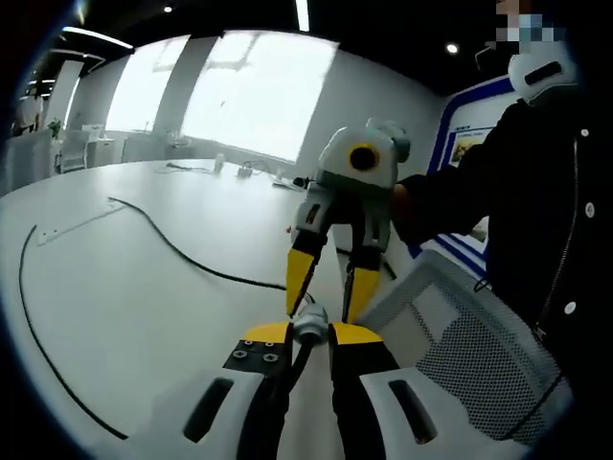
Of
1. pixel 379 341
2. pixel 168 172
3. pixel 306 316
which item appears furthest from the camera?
pixel 168 172

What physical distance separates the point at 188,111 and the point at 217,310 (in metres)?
3.004

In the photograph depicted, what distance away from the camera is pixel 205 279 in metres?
0.281

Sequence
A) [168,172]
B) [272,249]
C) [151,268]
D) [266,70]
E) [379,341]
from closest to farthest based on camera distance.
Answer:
[379,341], [151,268], [272,249], [168,172], [266,70]

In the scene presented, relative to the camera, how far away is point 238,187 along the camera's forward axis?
958 mm

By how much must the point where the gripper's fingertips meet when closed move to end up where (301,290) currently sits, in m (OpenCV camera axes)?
(-0.010, -0.015, 0.032)

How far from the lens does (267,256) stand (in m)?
0.421

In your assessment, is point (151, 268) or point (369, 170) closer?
point (369, 170)

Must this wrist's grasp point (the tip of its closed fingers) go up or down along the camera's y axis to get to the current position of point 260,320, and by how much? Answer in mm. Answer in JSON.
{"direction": "down", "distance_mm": 58}

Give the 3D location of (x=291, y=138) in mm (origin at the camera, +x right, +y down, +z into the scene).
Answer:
(-216, -1083, 2146)

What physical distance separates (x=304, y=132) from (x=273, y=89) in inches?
27.63

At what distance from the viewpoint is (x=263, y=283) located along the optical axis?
325 mm

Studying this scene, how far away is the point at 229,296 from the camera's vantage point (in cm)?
26.8

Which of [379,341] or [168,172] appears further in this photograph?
[168,172]

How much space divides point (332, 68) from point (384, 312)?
2.581 meters

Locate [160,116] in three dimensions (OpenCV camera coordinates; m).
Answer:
(-2.239, -1.737, 2.023)

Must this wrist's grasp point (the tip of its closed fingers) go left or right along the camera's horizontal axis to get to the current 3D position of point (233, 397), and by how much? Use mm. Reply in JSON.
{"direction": "left", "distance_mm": 27}

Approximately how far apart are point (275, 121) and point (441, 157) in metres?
1.892

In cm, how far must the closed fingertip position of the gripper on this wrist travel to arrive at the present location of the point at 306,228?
8.6

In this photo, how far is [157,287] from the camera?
0.220 m

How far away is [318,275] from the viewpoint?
409 mm

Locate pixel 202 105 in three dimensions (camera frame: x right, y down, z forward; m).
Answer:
(-1.448, -1.704, 2.045)

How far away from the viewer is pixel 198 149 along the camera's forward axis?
223.1cm

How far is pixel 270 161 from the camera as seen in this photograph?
7.341 feet

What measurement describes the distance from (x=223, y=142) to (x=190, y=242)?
7.677 feet

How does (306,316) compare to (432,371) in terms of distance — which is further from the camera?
(432,371)

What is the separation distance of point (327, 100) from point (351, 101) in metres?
0.274
